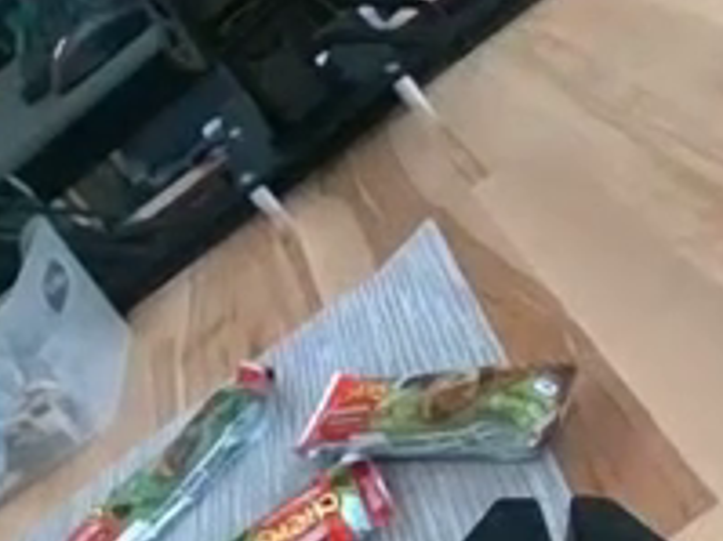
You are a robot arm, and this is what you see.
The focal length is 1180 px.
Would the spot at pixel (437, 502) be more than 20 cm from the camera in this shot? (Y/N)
Y

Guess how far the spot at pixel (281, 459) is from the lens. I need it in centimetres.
45.4 cm

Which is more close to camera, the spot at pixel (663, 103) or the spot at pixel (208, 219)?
the spot at pixel (663, 103)

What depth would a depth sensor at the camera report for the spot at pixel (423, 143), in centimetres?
62.5 cm

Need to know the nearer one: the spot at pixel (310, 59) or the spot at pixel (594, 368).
the spot at pixel (594, 368)

